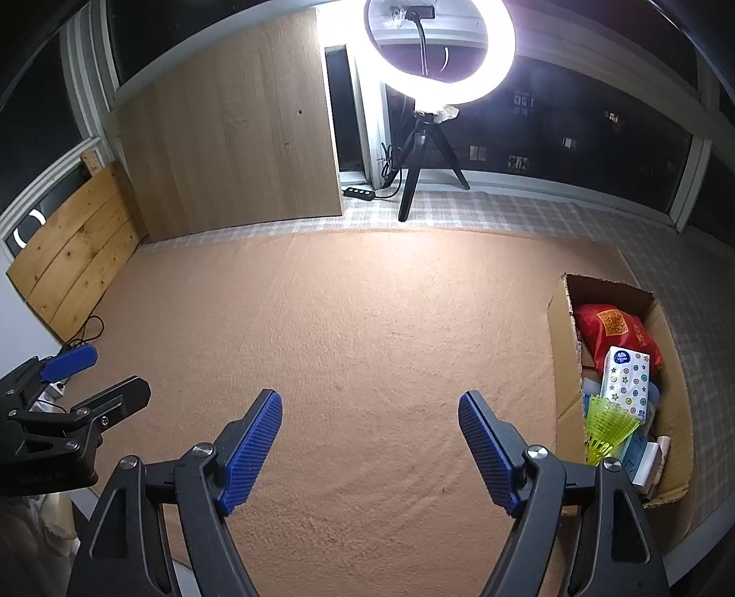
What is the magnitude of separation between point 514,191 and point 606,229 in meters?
0.223

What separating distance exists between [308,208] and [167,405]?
1.378 feet

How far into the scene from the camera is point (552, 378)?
26.1cm

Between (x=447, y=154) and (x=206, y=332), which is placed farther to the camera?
(x=447, y=154)

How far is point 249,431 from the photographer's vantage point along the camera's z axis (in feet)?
0.271

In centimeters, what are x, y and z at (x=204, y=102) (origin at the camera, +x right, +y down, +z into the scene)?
(-32.4, -42.2, 36.0)

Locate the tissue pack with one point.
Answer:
(627, 384)

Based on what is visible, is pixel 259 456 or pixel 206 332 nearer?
pixel 259 456

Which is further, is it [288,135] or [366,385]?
[288,135]

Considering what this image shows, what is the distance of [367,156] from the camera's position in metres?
0.514

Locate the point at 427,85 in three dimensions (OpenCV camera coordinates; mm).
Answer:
(86, -348, 310)

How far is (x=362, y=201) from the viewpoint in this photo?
53.3 centimetres

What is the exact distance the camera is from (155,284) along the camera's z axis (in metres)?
0.471

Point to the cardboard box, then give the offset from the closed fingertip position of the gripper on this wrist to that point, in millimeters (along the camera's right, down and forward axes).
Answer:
(563, 349), offset (202, -4, 118)

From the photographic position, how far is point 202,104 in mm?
362

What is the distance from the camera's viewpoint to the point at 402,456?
0.785 feet

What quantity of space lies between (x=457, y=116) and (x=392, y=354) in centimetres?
49.6

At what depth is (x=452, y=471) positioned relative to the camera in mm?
223

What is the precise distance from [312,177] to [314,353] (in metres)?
0.332
